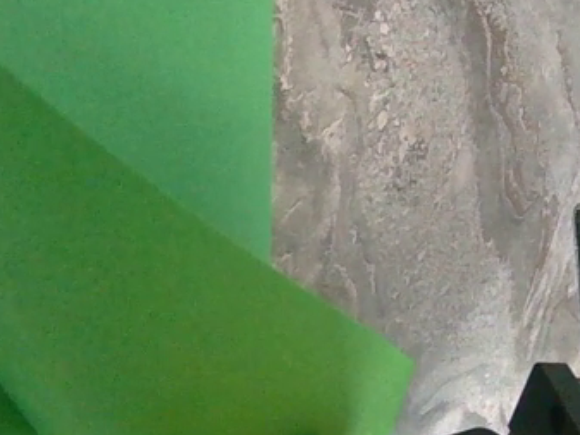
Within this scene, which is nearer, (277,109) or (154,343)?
(154,343)

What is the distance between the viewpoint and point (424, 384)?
198 millimetres

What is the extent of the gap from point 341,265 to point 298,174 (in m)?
0.028

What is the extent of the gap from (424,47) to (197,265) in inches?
3.68

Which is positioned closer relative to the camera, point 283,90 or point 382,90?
point 283,90

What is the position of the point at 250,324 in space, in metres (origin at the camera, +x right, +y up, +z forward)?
(-0.005, -0.013, 0.082)

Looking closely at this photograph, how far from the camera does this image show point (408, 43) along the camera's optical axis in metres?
0.145

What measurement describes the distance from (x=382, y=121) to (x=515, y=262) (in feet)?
0.380

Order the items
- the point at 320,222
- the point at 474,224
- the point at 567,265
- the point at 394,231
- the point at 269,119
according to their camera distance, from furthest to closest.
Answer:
the point at 567,265
the point at 474,224
the point at 394,231
the point at 320,222
the point at 269,119

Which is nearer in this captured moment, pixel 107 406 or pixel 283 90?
pixel 107 406

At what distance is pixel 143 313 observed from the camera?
3.07 inches

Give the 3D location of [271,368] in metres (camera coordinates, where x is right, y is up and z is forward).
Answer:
(-0.002, -0.019, 0.085)

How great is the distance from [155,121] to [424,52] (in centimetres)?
8.1

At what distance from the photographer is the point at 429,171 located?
167mm

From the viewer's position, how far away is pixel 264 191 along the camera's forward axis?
0.391 feet

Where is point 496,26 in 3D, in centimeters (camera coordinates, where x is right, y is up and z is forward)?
(5.5, 5.1, 17.7)

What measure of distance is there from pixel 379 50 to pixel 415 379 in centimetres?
9.9

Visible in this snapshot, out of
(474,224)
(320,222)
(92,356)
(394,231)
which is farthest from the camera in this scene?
(474,224)

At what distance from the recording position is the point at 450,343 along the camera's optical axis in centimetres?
20.6

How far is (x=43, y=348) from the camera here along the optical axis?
0.076 meters

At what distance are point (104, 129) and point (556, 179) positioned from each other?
0.687 ft

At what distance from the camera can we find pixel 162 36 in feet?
0.289

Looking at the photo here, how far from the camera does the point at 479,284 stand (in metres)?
0.213
